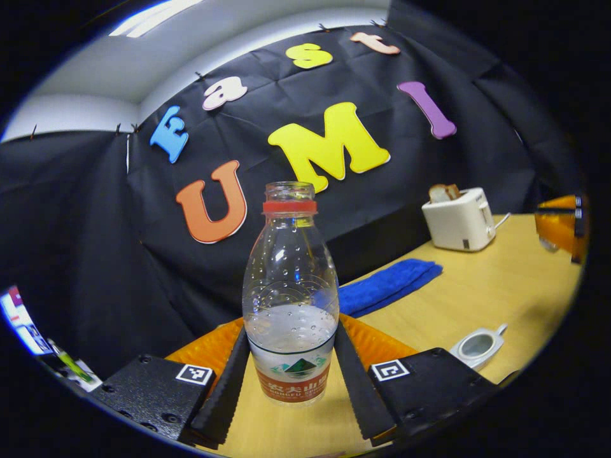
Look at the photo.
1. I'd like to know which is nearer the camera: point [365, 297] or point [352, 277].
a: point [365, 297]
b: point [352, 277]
a
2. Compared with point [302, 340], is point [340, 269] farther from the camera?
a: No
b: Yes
b
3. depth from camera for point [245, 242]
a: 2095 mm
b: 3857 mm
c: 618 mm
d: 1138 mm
c
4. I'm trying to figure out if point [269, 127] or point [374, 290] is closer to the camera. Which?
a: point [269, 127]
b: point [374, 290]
b
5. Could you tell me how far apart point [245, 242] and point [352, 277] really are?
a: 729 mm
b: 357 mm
b
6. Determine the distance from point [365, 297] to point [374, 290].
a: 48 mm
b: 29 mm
b
